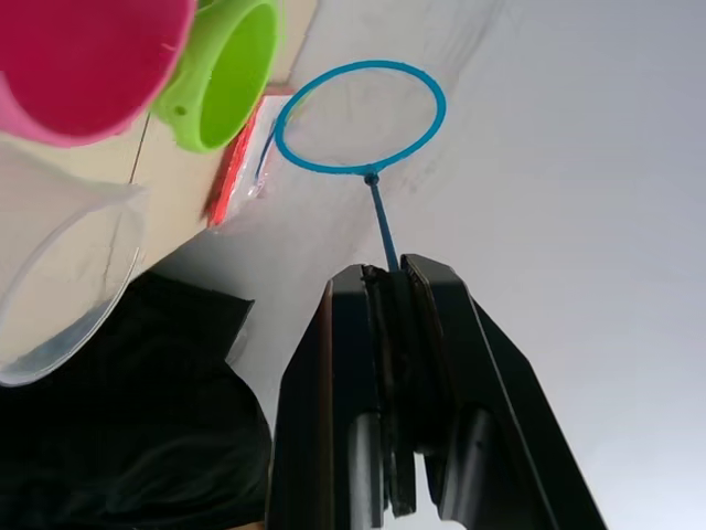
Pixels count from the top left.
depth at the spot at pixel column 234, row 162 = 61 cm
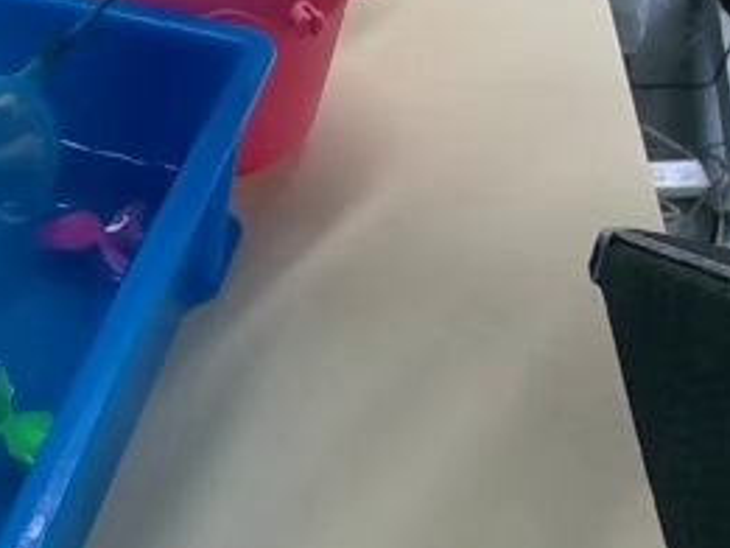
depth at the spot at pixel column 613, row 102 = 50 cm
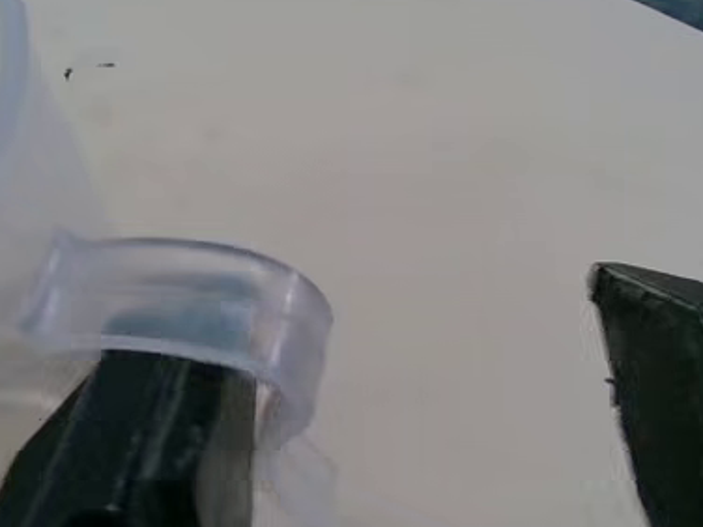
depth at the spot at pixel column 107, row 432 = 6 cm
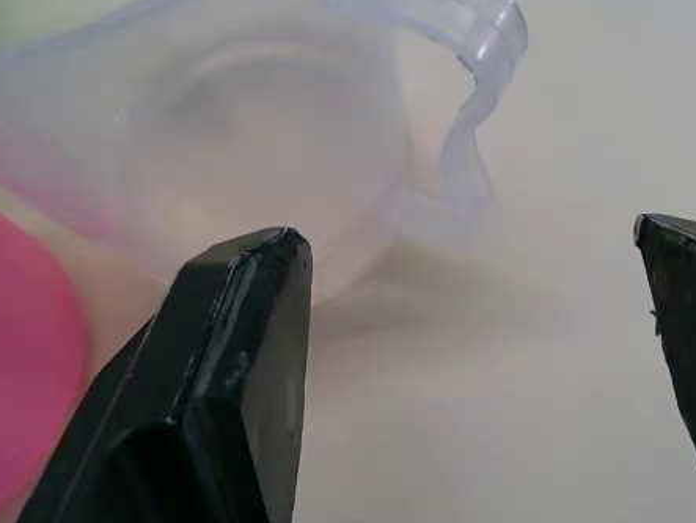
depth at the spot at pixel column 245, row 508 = 6 cm
